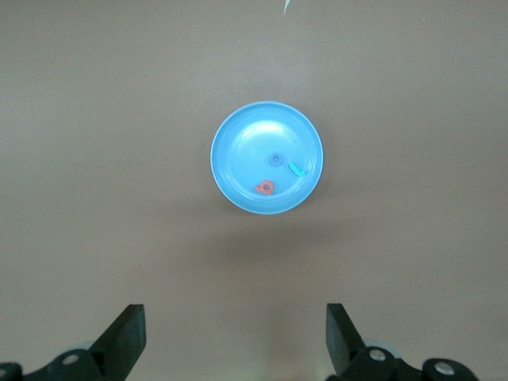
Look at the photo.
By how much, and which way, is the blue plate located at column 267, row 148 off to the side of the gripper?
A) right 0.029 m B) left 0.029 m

A)

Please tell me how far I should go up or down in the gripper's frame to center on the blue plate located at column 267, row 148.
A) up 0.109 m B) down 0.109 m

A)

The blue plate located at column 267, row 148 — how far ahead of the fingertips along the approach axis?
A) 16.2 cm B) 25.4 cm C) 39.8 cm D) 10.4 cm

C)

